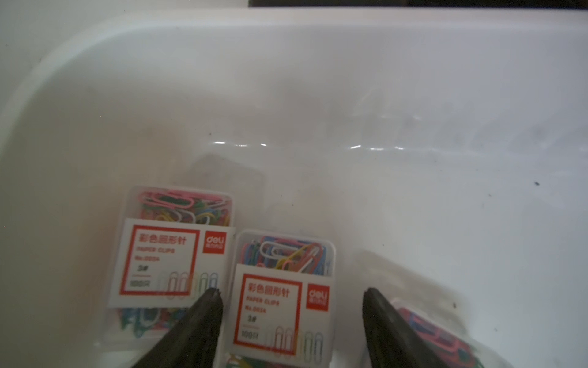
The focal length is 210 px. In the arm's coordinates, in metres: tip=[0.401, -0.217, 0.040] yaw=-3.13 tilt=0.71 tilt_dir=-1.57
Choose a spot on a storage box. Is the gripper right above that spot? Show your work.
Storage box: at (318, 63)
Spot straight below the gripper: (293, 297)
Error right in the picture ≈ 0.010 m
Error up in the picture ≈ 0.090 m
Picture right, in the arm's axes = (cos(yaw), sin(yaw)) = (cos(-3.13), sin(-3.13)) = (-1.000, -0.012)
Picture up, in the arm's axes = (-sin(yaw), cos(yaw)) = (0.012, -1.000)
Move = error right * picture right + error up * picture up = 0.010 * (-1.000, -0.012) + 0.090 * (0.012, -1.000) = (-0.009, -0.090) m
Goal = tip + move = (0.401, -0.217) + (-0.009, -0.090) = (0.392, -0.307) m
Distance to move = sqrt((-0.009)^2 + (-0.090)^2) = 0.090 m
Lined up (within 0.02 m)? 0.090 >= 0.02, so no
